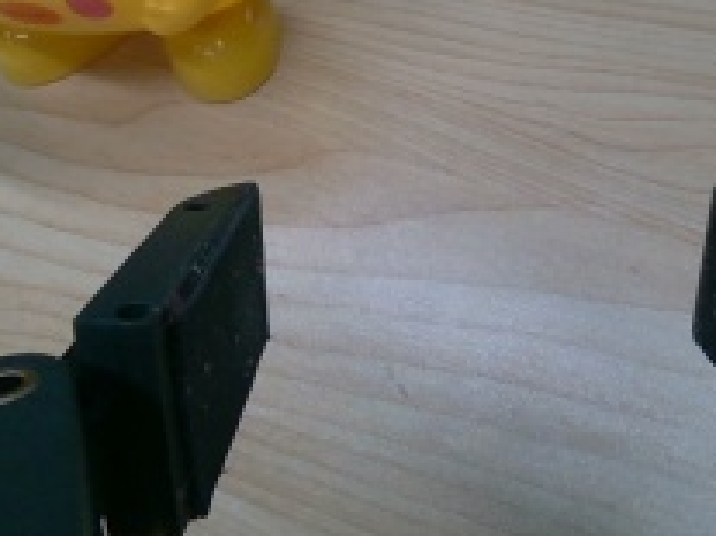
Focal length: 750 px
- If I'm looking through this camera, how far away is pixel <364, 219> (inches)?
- 7.1 in
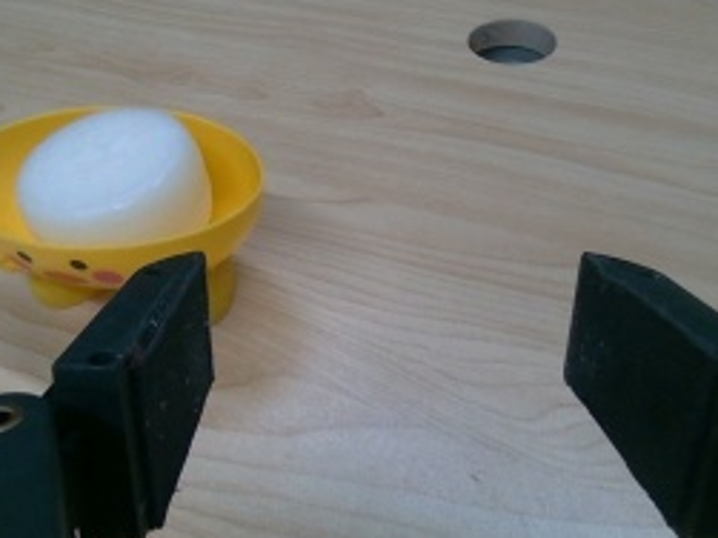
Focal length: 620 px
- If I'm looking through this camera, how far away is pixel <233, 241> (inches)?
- 8.4 in
